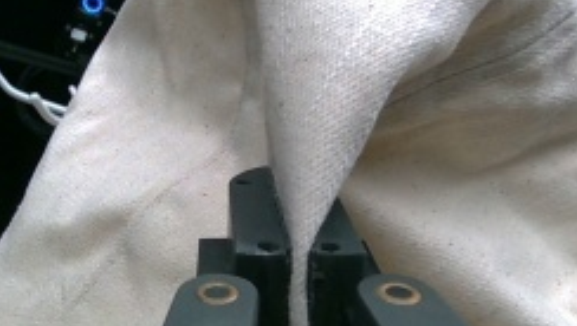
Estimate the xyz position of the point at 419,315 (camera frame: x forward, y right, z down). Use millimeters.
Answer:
(68, 17, 20)

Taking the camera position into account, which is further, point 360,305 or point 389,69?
point 389,69

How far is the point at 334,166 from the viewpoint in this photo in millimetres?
91

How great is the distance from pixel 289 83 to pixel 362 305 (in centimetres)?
4.2

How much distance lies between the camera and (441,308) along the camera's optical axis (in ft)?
0.23

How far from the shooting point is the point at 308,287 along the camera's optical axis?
0.08m

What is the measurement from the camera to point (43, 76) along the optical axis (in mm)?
1407

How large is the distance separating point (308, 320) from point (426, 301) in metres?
0.02

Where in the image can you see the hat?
(391, 133)

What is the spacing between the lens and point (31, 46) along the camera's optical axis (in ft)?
4.48

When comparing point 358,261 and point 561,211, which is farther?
point 561,211

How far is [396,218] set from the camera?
12.8 centimetres

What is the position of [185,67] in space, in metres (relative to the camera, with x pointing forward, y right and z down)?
(0.164, -0.033, -0.031)

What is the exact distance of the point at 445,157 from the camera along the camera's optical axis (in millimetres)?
136

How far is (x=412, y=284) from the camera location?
0.07 metres

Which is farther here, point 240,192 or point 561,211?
point 561,211

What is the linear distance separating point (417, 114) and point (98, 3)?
5.148ft

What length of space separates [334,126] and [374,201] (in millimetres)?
44
